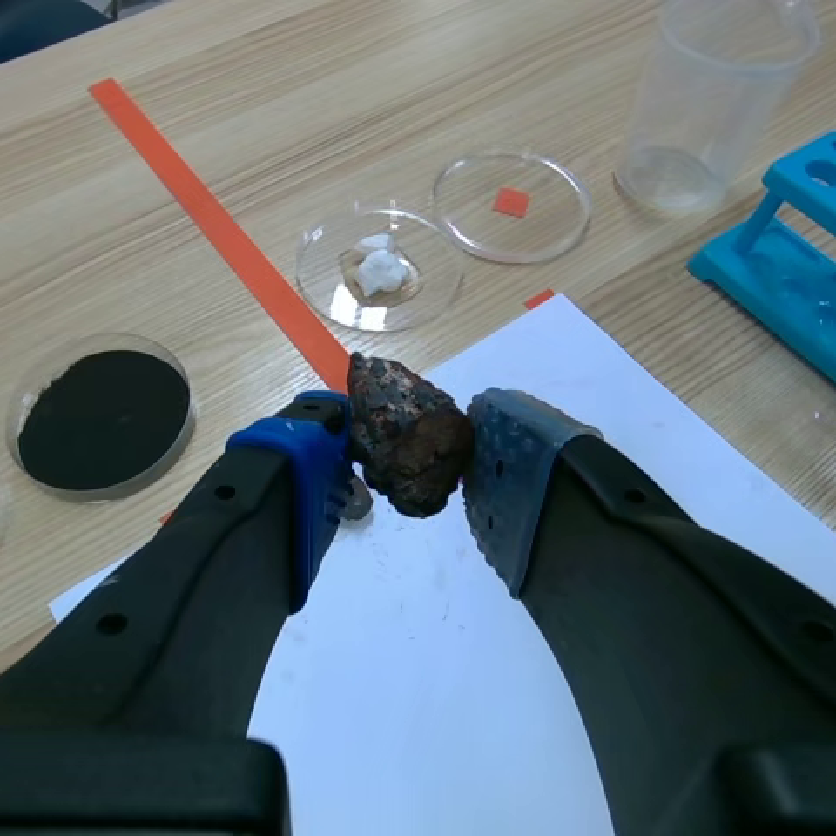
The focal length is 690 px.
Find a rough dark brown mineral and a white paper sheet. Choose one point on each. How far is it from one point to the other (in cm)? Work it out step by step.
Rough dark brown mineral: at (406, 434), depth: about 13.5 cm
White paper sheet: at (485, 681), depth: about 27.0 cm
Gap across the image: about 10.7 cm
Depth gap = 27.0 - 13.5 = 13.5 cm
Distance = sqrt(gap across the image^2 + depth gap^2) = sqrt(10.7^2 + 13.5^2) = 17.2 cm
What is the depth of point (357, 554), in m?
0.296
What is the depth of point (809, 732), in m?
0.065
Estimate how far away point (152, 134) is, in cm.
44.0
